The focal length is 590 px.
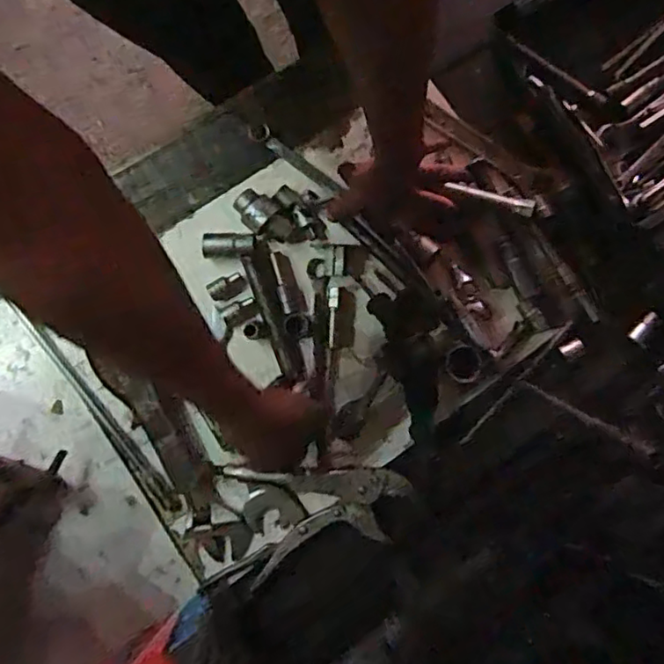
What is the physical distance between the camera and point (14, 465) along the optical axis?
70.0 centimetres

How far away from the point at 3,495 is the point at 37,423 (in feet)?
0.232

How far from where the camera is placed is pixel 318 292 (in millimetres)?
681

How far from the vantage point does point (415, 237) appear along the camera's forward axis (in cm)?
65.1

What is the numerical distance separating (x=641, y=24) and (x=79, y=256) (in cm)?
68.8

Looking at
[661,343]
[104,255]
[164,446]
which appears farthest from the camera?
[164,446]

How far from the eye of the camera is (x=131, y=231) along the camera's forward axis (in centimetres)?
39.8

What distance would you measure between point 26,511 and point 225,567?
0.210 meters

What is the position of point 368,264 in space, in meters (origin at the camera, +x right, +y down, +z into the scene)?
(0.044, -0.080, 0.672)

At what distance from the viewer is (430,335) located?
656mm

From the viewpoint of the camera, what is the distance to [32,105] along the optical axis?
1.080ft

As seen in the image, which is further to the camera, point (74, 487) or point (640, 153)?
point (74, 487)

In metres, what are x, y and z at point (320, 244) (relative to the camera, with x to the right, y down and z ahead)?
(-0.010, -0.103, 0.677)

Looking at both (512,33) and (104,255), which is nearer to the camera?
(104,255)

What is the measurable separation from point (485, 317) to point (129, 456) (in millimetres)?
414

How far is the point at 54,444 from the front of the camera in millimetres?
707

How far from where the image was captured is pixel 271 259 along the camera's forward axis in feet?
2.228

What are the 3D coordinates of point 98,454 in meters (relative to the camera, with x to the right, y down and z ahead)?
(-0.242, 0.120, 0.709)

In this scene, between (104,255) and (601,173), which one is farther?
(601,173)

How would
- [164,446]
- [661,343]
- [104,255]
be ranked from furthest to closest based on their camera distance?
[164,446], [661,343], [104,255]

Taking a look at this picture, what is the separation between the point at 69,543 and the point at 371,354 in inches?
14.14

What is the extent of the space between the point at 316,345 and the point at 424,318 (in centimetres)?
12.5

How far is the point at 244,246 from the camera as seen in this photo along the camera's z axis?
67.5 centimetres
